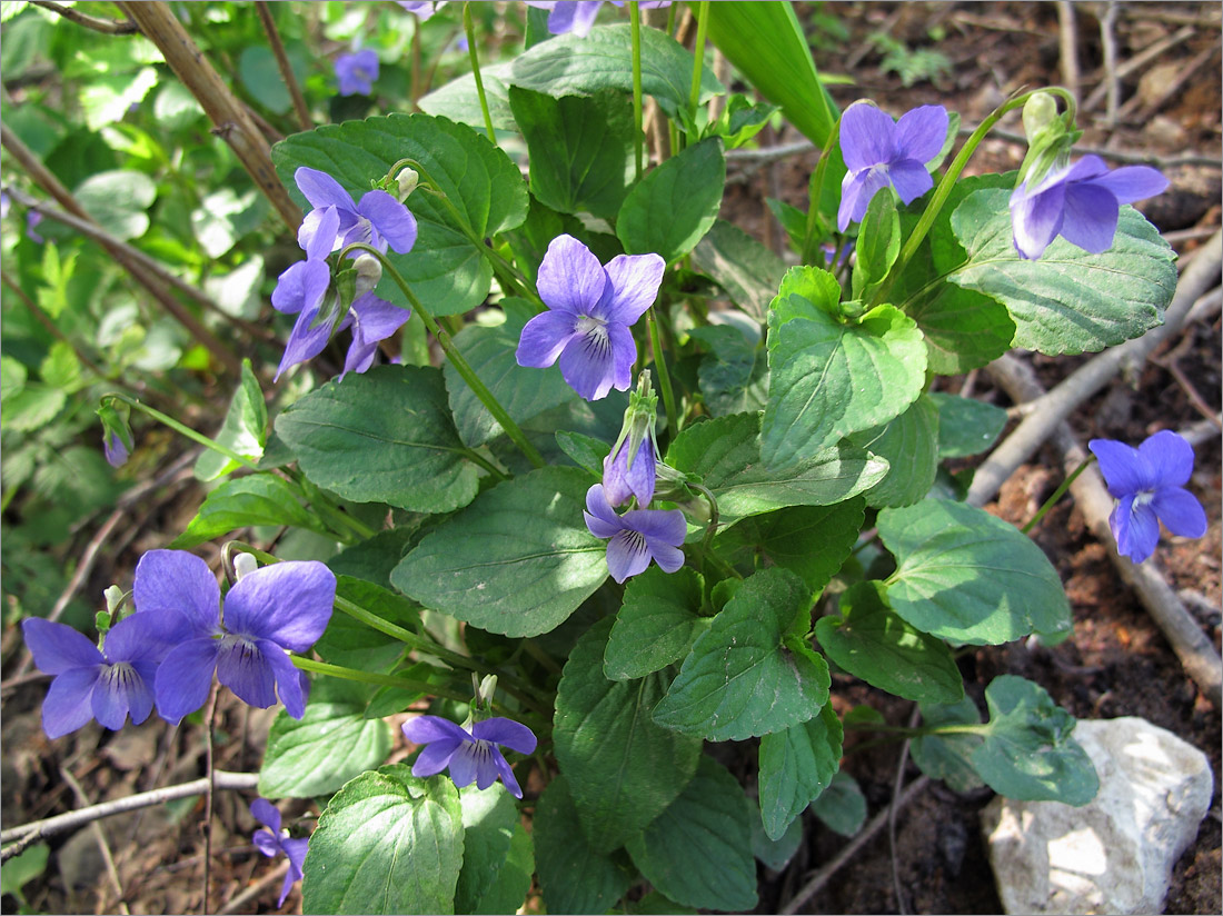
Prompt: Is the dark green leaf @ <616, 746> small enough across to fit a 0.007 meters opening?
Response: Nope

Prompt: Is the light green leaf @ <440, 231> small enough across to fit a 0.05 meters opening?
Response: Yep

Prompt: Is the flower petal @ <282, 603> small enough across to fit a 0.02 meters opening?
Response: Yep

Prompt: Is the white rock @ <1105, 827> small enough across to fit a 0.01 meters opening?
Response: Nope

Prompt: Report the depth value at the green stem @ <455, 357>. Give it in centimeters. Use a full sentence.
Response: Seen from the camera, the green stem @ <455, 357> lies at a depth of 13.8 centimeters.

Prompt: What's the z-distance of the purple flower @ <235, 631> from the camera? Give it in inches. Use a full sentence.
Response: The range from the camera to the purple flower @ <235, 631> is 4.7 inches.

